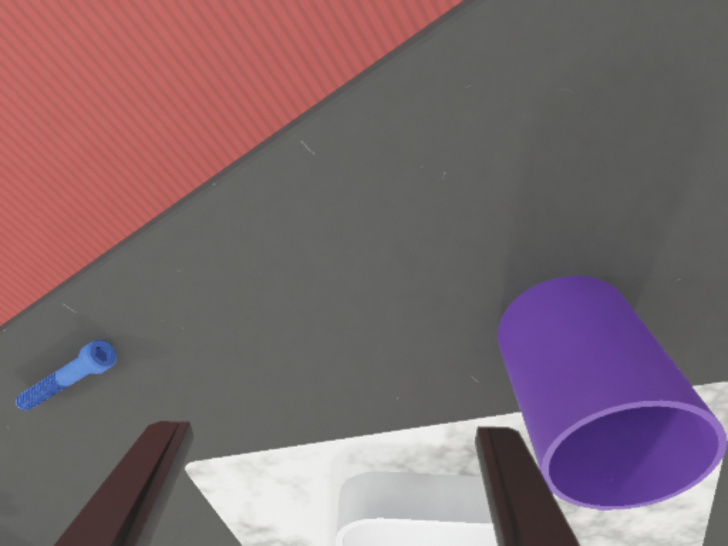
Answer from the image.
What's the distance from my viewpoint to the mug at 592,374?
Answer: 18.8cm
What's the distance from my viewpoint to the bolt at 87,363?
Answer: 26.2cm
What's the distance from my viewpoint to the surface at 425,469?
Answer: 33.6cm
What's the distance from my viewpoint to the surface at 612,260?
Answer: 23.7cm
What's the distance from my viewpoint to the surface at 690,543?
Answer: 37.9cm
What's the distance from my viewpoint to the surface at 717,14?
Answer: 17.7cm
